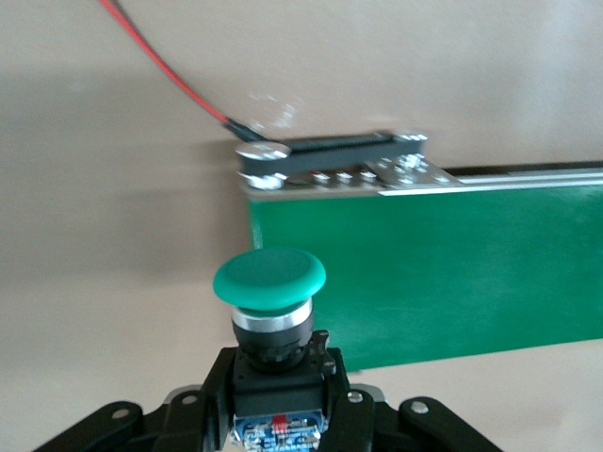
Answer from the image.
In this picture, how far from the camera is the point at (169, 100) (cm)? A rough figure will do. Close to 24 cm.
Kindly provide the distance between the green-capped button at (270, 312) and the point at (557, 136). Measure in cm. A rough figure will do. Estimated: 31 cm.
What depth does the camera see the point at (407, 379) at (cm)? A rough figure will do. Maybe 42 cm.
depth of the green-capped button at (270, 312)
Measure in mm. Its depth is about 117 mm.
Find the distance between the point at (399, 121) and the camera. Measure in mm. It's roughly 273 mm from the lens.
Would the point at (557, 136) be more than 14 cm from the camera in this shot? Yes
